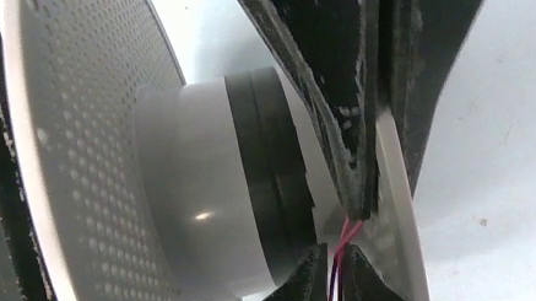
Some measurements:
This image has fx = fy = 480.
Exercise: find the lateral displacement from the fingertips to the white perforated spool at (85, 37). No need to be exact.
Answer: Left: 6 cm
At what distance from the camera does the white perforated spool at (85, 37) appear? No need to be exact.
Answer: 12 cm
